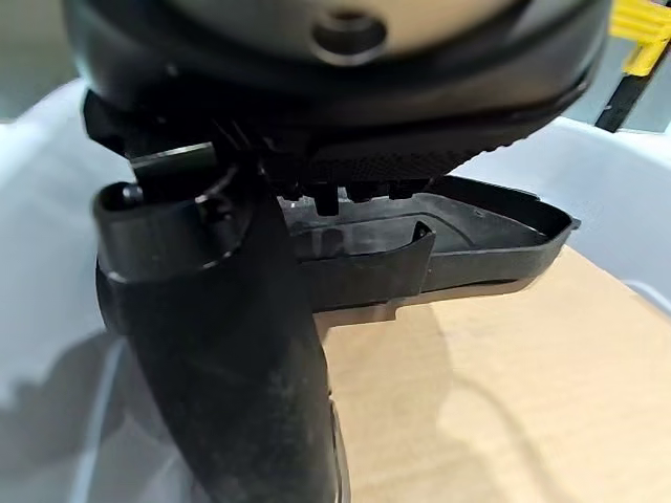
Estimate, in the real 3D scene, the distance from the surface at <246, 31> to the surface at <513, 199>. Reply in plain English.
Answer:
I'd say 12.0 inches.
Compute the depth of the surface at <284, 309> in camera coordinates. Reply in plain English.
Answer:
Roughly 2.5 inches.
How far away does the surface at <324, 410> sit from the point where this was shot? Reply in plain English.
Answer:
The camera is 3.0 inches from the surface at <324, 410>.
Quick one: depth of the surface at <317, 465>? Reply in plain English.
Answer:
About 3.0 inches.
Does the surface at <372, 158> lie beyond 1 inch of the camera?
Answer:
yes
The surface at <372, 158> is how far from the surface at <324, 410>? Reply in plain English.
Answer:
roughly 2.3 inches
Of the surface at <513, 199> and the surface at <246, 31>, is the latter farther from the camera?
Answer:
no
